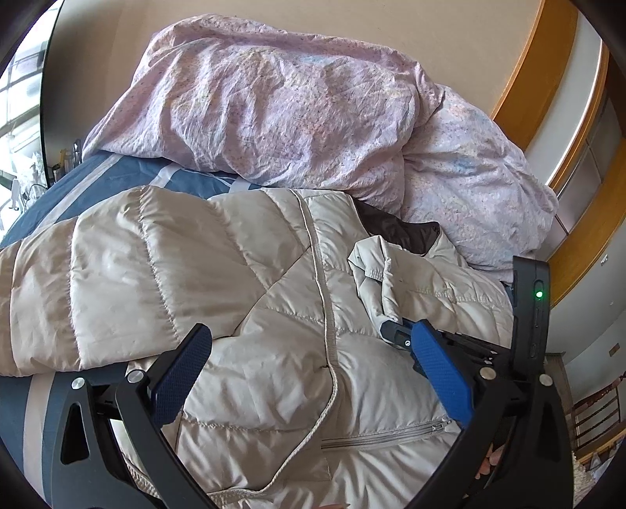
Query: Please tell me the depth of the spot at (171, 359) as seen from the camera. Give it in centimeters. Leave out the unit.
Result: 7.5
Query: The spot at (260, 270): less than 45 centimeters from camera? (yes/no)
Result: yes
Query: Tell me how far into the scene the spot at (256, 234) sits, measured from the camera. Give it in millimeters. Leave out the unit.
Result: 272
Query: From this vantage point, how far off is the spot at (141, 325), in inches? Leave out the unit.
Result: 5.6
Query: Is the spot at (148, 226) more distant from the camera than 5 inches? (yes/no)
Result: yes
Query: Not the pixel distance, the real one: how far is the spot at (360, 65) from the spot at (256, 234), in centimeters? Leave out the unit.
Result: 34.4
